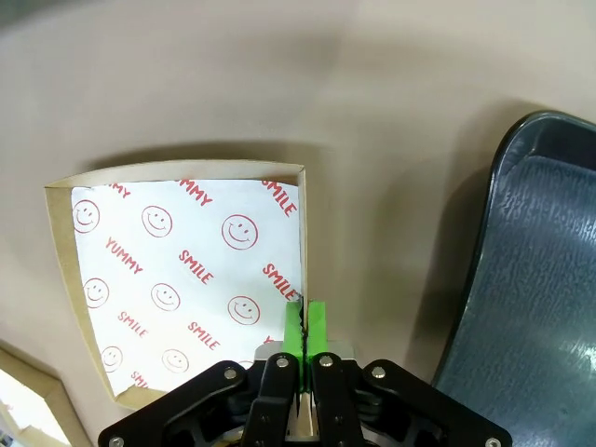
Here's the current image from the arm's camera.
**Report the depth value at point 535,375. [centimeters]**
16.2 centimetres

**Report the depth value at the empty lined box near 185,270. [centimeters]**
15.8 centimetres

**Report the depth value at point 528,201. [centimeters]**
13.4 centimetres

**Report the depth value at point 125,60. [centimeters]**
13.8 centimetres

**Report the depth value at point 55,381. [centimeters]**
22.4 centimetres

